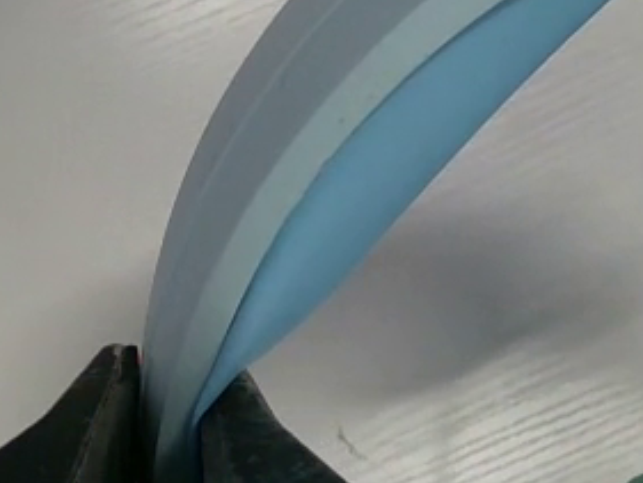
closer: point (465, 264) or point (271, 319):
point (271, 319)
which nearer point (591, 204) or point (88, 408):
point (88, 408)
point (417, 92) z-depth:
116mm
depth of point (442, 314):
327mm
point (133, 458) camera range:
123mm
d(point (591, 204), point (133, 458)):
249mm
